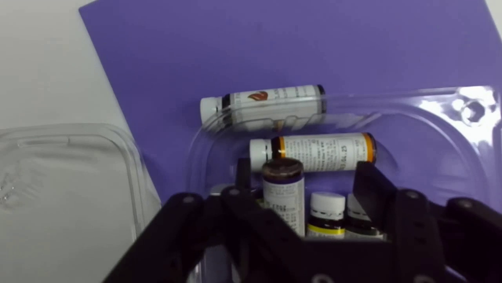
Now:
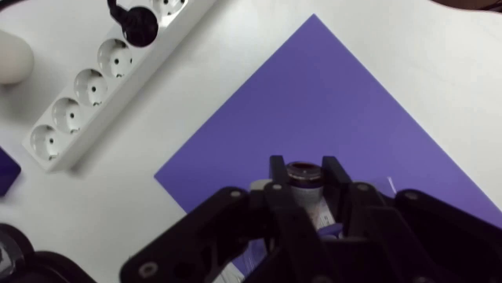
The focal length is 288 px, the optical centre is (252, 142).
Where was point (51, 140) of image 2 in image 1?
out of view
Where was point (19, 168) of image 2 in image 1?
out of view
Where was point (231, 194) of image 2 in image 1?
on the gripper
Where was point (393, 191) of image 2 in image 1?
[448, 160]
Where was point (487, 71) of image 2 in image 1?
out of view
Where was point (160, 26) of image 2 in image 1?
out of view
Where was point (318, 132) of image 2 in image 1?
[367, 35]
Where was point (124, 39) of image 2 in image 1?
out of view
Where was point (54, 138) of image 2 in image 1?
out of view
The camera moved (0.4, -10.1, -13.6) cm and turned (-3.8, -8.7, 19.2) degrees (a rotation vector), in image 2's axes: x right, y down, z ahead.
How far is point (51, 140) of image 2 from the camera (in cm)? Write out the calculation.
In image 1: out of view, so can't triangulate
Estimated depth ~ 33.9 cm
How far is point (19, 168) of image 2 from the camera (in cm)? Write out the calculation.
In image 1: out of view, so can't triangulate
Estimated depth ~ 37.8 cm
